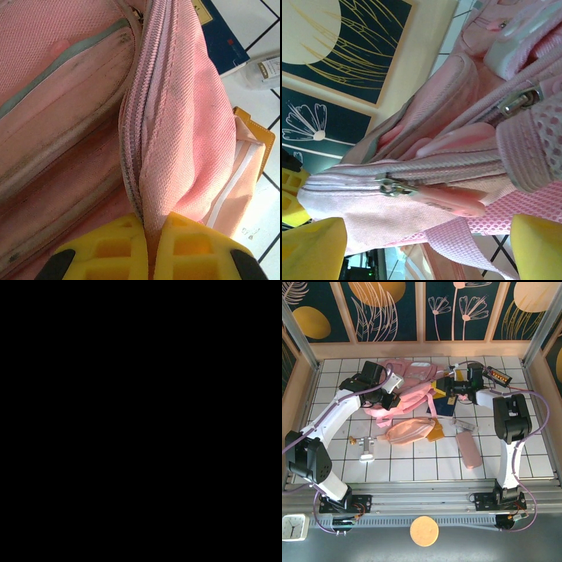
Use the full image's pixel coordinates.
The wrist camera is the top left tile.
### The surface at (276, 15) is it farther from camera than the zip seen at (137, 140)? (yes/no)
Yes

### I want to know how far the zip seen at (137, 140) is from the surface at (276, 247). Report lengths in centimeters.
Straight line: 29.5 centimeters.

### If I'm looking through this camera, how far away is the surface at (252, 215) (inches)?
The camera is 11.3 inches from the surface at (252, 215).

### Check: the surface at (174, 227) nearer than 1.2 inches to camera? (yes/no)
No

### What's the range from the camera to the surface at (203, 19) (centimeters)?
Its depth is about 31.2 centimeters.

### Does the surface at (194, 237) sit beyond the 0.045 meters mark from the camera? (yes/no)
Yes

